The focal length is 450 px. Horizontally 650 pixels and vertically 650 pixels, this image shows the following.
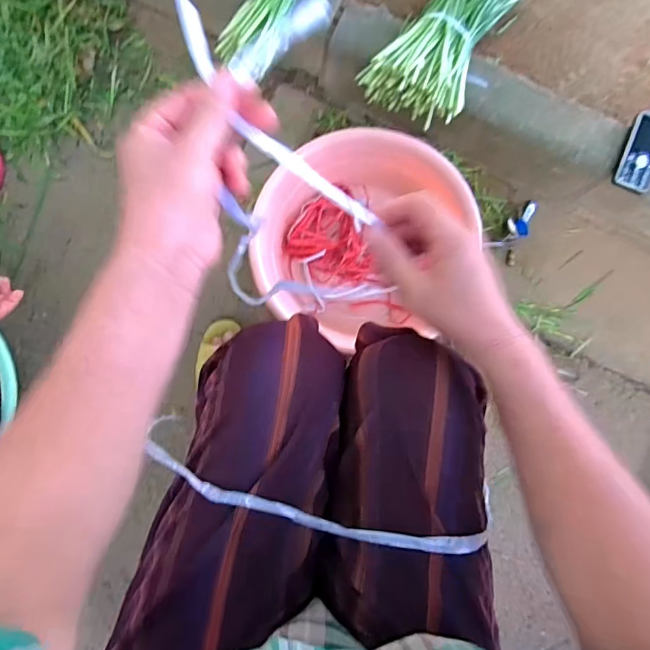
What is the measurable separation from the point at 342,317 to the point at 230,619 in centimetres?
53.5

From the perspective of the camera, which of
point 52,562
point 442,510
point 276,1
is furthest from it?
point 276,1

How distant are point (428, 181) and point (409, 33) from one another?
21.4 cm

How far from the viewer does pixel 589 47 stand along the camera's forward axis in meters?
0.817

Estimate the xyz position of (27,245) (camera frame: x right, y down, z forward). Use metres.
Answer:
(-0.543, -0.145, 0.812)

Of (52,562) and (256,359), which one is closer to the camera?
(52,562)

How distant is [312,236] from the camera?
0.798 m

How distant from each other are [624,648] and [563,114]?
742 millimetres

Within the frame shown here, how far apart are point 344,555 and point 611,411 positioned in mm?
711

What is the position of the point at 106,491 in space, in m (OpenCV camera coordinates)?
(-0.127, 0.097, 0.262)

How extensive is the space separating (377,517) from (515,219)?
2.232 feet

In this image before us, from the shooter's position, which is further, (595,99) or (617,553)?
(595,99)

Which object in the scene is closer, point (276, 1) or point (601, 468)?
point (601, 468)

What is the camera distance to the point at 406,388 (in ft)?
1.157

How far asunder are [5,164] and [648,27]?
1185mm

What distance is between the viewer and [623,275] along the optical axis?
876 millimetres

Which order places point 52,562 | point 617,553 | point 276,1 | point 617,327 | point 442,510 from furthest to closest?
point 617,327, point 276,1, point 442,510, point 617,553, point 52,562

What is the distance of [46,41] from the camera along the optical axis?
0.812m

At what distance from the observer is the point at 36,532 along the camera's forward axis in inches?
9.11

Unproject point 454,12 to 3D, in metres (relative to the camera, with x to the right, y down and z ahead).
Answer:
(0.191, -0.463, 0.664)

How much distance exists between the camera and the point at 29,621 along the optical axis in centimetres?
23.6

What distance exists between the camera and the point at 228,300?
31.45 inches

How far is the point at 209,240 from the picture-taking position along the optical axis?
292 millimetres
